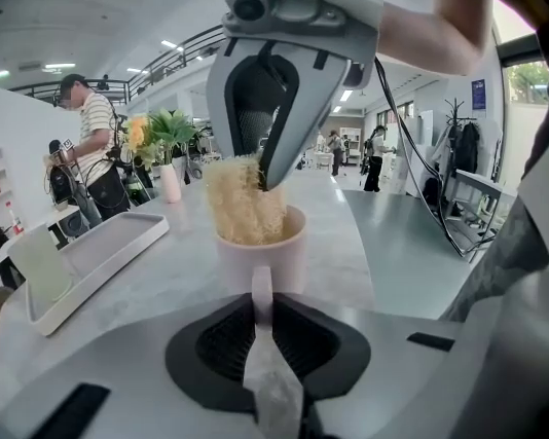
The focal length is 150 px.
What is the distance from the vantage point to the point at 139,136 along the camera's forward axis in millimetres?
289

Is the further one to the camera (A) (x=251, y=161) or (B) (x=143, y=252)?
(B) (x=143, y=252)

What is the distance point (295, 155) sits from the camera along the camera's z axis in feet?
0.312

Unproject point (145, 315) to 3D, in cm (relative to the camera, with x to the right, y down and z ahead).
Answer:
(-14.6, 11.2, 12.7)

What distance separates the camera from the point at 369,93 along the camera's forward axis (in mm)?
3219

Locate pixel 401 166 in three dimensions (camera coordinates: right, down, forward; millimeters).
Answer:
(2775, -1144, 2806)

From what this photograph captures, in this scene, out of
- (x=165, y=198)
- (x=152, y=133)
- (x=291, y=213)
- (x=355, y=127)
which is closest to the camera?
(x=291, y=213)

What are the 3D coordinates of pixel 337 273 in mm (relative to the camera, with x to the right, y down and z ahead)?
(83, 71, 191)

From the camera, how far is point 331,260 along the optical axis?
0.699 ft

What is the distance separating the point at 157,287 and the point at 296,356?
19.0 centimetres

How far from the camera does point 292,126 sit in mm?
88

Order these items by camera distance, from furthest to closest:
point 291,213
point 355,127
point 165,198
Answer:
point 355,127, point 165,198, point 291,213

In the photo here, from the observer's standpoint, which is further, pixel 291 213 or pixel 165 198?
pixel 165 198

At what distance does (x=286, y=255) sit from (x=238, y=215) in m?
0.047

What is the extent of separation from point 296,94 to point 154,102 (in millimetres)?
5192

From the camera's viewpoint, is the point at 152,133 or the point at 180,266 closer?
the point at 180,266

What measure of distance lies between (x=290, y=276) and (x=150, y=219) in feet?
1.172

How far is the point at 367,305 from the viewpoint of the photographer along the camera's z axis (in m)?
0.151

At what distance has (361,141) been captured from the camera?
4511mm

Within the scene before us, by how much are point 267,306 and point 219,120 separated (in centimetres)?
13.7

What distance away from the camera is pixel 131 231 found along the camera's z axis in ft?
0.883

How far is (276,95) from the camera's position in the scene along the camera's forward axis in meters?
0.116
